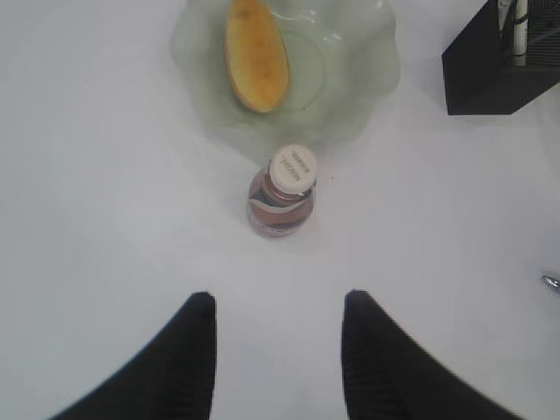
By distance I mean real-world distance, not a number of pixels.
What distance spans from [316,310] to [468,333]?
0.488 ft

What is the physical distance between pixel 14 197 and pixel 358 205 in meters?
0.33

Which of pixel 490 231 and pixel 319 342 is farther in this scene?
pixel 490 231

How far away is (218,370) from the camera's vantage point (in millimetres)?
444

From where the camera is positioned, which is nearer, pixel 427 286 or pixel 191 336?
pixel 191 336

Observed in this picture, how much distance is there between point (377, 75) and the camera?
46.9 centimetres

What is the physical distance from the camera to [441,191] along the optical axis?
0.50 m

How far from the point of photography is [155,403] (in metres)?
0.07

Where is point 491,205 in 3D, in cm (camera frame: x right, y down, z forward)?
(21.6, -0.5, 49.8)

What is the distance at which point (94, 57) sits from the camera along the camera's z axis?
49.0 centimetres

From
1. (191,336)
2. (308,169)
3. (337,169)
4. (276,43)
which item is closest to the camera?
(191,336)

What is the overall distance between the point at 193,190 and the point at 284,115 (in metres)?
0.12

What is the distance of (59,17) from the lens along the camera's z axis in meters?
0.49

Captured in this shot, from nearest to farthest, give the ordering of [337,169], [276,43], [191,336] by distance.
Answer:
[191,336]
[276,43]
[337,169]

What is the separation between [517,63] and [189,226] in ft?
1.15

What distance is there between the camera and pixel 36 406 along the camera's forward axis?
0.43 metres

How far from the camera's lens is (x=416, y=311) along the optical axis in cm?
47.1

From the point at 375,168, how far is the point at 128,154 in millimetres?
250

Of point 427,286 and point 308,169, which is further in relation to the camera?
point 427,286

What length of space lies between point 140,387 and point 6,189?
45.1 cm

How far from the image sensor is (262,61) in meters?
0.44

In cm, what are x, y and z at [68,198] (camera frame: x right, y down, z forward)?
(-20.3, -1.1, 46.1)

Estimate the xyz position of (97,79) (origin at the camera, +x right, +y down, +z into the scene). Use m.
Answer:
(-0.186, -0.133, 0.486)
